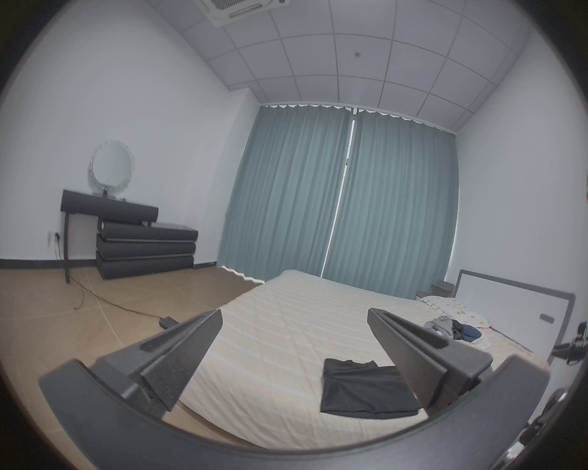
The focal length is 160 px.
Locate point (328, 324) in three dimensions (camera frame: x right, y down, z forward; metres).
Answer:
(0.181, 0.453, 0.728)

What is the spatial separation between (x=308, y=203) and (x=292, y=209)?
23.8 centimetres

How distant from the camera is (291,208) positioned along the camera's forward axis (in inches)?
84.69

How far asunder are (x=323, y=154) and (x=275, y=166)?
2.370ft

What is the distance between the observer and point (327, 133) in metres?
2.057

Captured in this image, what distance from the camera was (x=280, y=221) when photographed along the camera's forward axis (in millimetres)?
2186

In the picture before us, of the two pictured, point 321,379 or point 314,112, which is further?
point 314,112

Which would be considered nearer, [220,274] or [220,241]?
[220,274]

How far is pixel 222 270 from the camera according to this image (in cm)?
232.5

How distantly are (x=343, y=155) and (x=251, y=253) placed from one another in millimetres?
1913

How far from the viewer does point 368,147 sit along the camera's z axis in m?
1.900

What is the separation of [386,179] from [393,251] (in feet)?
3.063

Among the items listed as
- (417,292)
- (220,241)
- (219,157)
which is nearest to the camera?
(417,292)

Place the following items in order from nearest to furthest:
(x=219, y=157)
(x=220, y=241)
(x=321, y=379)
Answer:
1. (x=321, y=379)
2. (x=219, y=157)
3. (x=220, y=241)

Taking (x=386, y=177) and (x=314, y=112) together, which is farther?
(x=314, y=112)

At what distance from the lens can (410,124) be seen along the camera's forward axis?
5.665 ft

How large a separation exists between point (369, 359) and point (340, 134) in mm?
2492

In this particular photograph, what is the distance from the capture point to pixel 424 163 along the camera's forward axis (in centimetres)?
168.6

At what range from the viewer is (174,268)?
1.684 metres

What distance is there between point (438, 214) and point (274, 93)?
301.9 centimetres

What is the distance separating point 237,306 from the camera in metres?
0.693

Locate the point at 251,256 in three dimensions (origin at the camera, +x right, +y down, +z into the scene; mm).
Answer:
(-600, 316, 2283)

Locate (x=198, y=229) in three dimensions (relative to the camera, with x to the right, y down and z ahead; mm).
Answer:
(-1311, -79, 2013)
